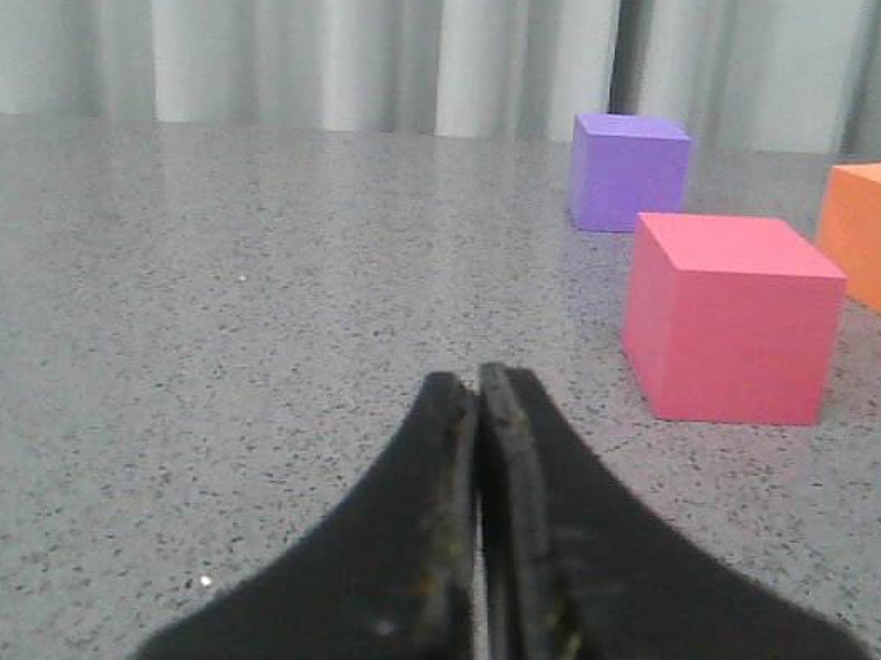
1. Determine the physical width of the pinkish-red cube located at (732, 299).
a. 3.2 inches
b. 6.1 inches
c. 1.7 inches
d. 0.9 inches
a.
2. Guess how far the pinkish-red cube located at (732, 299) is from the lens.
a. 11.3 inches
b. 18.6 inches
a.
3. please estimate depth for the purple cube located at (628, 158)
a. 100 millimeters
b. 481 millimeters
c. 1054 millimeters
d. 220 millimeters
b.
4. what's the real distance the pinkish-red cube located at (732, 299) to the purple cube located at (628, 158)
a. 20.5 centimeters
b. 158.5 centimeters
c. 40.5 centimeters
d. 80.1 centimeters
a.
